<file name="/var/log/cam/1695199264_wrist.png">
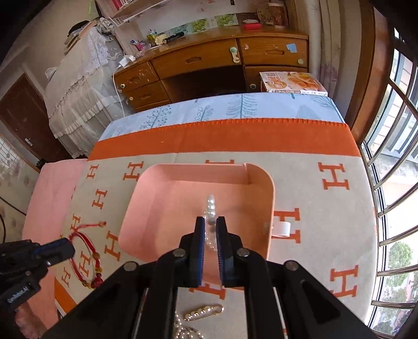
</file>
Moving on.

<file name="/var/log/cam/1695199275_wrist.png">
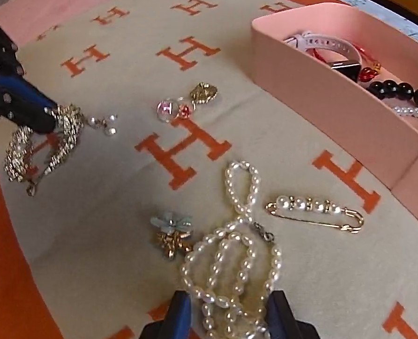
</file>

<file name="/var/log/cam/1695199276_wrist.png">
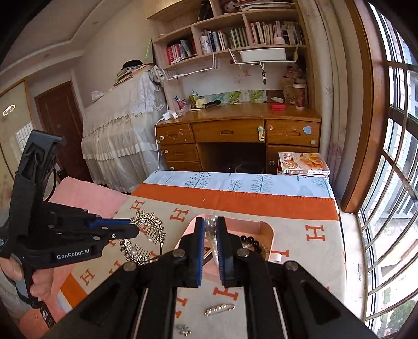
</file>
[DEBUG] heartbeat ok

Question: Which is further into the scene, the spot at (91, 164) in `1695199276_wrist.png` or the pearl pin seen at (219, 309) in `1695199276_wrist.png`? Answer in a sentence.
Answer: I'd go with the spot at (91, 164) in `1695199276_wrist.png`.

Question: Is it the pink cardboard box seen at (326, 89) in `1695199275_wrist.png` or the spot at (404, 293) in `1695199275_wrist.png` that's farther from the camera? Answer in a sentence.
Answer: It would be the pink cardboard box seen at (326, 89) in `1695199275_wrist.png`.

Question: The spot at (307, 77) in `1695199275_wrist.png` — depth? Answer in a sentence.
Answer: It's roughly 6.5 in from the lens.

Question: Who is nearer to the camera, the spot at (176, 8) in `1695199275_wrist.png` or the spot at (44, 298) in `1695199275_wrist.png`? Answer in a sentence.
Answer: It's the spot at (44, 298) in `1695199275_wrist.png`.

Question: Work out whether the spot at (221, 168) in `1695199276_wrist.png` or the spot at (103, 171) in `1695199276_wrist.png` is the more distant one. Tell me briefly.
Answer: Probably the spot at (103, 171) in `1695199276_wrist.png`.

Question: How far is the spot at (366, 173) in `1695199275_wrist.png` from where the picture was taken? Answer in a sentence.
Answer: The camera is 6.2 in from the spot at (366, 173) in `1695199275_wrist.png`.

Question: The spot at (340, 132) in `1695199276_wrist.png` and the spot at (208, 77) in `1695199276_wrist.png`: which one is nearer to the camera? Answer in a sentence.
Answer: Pretty sure it's the spot at (340, 132) in `1695199276_wrist.png`.

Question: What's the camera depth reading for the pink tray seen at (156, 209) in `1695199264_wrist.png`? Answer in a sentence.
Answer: The pink tray seen at (156, 209) in `1695199264_wrist.png` sits about 9.1 in away.

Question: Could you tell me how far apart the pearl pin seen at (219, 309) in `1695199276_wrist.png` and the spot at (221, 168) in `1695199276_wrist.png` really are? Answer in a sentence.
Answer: My estimate is 49.6 in.

